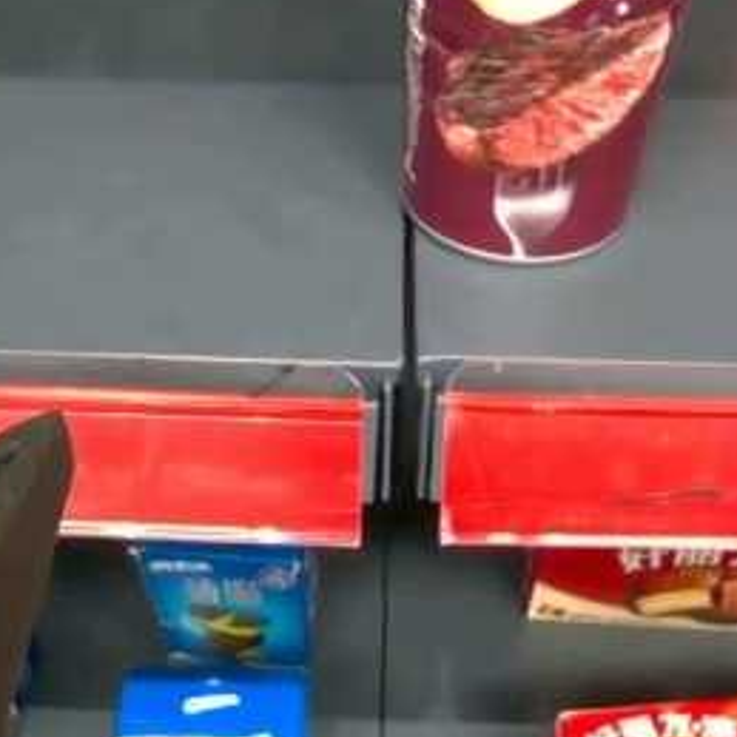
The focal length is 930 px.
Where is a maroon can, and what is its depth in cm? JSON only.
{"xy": [539, 46], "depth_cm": 20.6}
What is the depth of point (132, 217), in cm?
27.1
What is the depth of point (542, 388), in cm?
23.4
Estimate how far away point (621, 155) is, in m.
0.23
